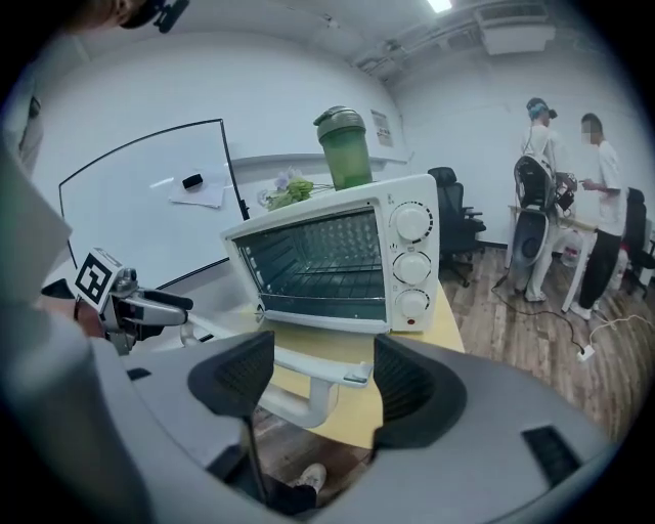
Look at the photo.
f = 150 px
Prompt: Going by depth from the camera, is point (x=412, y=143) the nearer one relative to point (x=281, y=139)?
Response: no

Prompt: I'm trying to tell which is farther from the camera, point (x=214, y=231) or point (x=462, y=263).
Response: point (x=462, y=263)

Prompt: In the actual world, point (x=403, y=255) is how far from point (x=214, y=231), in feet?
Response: about 3.3 feet

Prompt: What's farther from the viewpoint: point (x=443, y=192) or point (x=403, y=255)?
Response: point (x=443, y=192)

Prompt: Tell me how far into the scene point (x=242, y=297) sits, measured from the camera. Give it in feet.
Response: about 3.9 feet

